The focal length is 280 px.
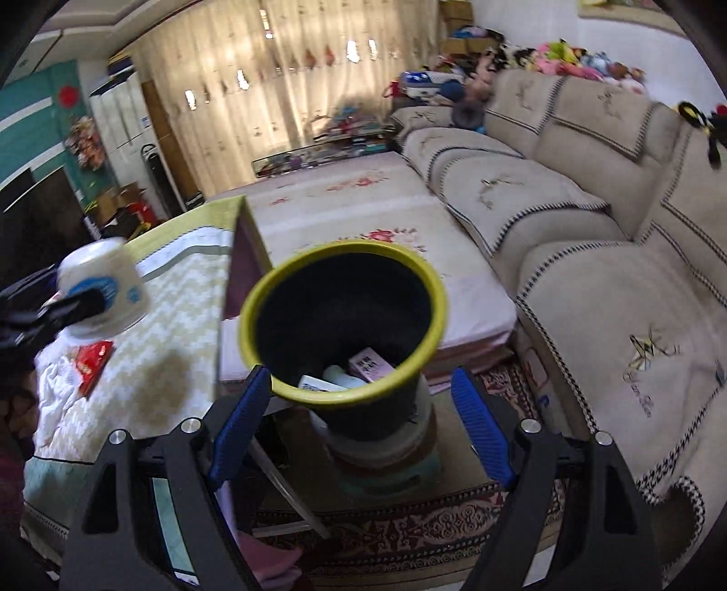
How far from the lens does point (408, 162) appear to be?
73.25 inches

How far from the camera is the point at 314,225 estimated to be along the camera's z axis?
1.405 metres

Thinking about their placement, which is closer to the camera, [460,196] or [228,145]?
[460,196]

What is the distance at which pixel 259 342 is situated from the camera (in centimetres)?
30.7

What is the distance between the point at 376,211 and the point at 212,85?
2.187m

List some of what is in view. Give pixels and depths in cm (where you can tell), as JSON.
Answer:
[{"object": "floral rug", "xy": [364, 196], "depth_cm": 155.9}, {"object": "red wrapper", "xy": [93, 364]}, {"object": "zigzag cloth", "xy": [182, 328], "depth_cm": 23.9}, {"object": "bin", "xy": [346, 318], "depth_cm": 43.3}]

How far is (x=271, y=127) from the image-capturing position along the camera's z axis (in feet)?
7.524

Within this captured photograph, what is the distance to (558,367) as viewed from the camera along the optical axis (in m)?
0.537

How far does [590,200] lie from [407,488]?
3.719 ft

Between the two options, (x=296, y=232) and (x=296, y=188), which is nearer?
(x=296, y=232)

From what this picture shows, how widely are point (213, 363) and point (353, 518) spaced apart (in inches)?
27.93

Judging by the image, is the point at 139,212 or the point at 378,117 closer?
the point at 139,212

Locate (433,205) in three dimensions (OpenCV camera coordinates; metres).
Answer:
(0.374, -0.477, 1.359)

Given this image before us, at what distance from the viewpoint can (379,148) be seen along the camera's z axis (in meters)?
2.139

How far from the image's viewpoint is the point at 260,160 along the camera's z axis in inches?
91.84

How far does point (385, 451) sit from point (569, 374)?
43.2 centimetres

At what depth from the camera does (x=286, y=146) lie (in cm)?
244.2

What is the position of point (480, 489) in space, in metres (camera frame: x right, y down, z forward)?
(0.345, 0.552, 0.610)
